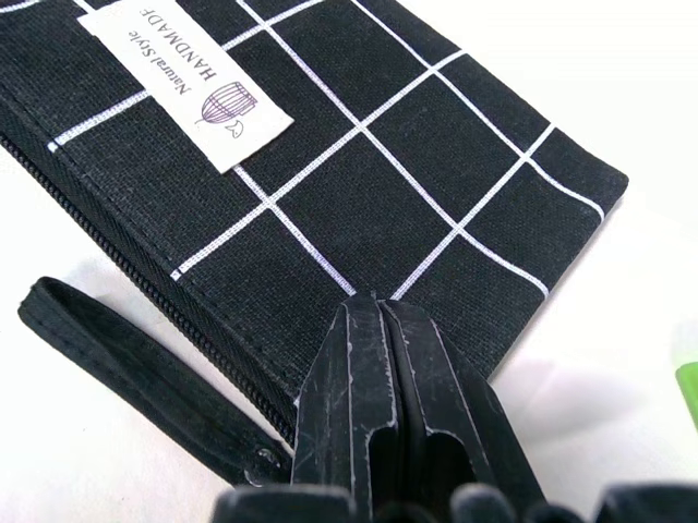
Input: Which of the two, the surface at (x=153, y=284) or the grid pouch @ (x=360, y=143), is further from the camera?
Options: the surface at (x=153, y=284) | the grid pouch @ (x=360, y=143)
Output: the grid pouch @ (x=360, y=143)
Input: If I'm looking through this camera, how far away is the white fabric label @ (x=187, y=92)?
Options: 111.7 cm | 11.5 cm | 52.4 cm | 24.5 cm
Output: 11.5 cm
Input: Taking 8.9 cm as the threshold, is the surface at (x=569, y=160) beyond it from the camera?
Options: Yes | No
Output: Yes
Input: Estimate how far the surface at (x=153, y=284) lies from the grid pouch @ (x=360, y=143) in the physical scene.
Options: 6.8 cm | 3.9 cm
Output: 6.8 cm
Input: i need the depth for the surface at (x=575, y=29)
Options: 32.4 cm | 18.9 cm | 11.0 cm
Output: 18.9 cm
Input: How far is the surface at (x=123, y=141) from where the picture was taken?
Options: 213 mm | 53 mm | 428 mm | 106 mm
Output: 106 mm
